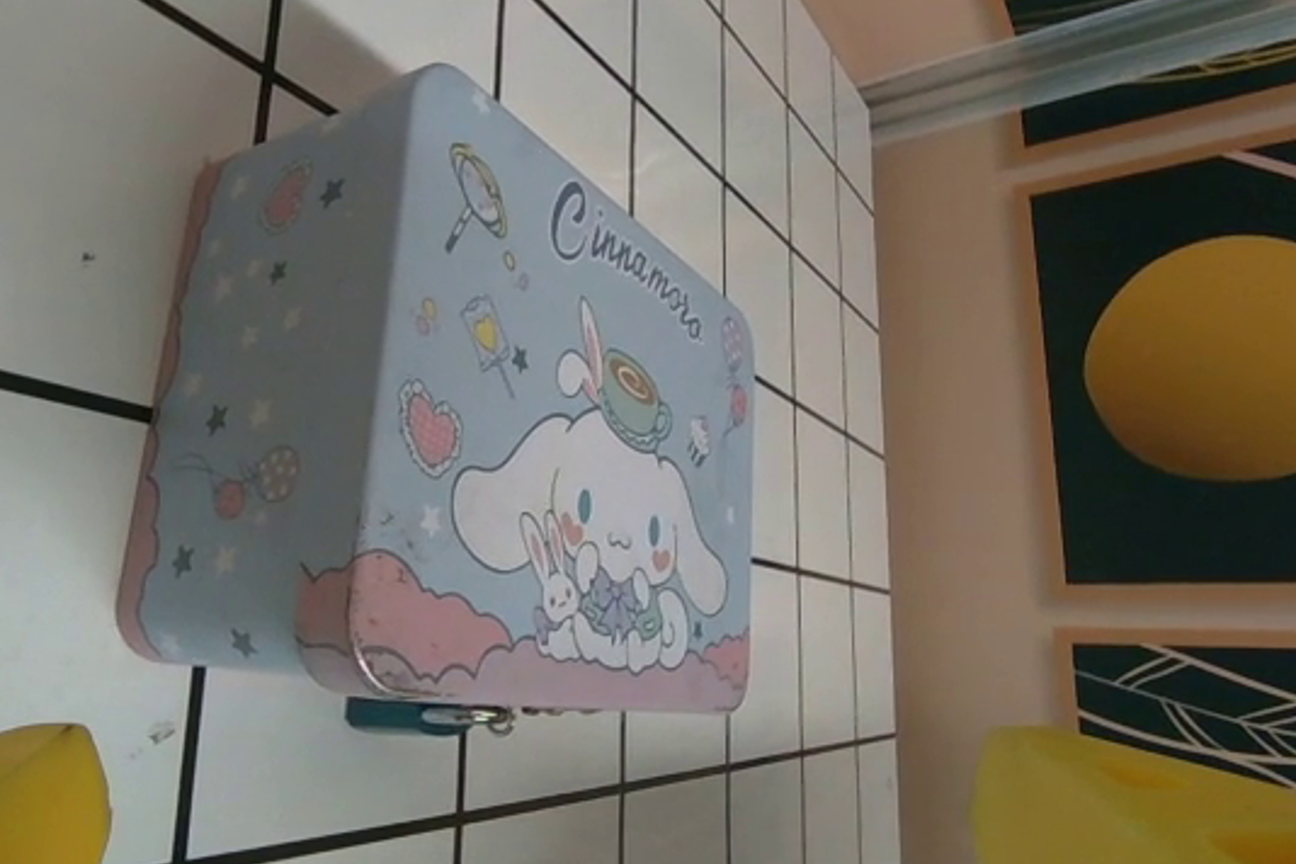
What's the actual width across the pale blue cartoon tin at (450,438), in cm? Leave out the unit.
12.7
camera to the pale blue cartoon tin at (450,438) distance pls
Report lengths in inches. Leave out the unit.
7.4
